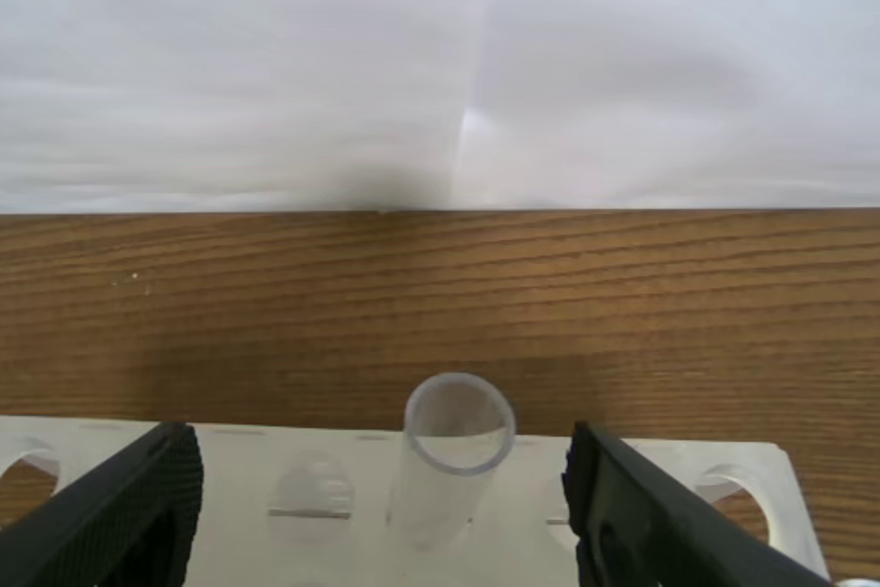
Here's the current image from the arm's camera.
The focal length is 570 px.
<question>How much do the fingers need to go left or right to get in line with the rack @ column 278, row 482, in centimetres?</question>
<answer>left by 2.4 centimetres</answer>
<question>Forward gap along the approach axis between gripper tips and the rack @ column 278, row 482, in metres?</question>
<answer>~0.009 metres</answer>
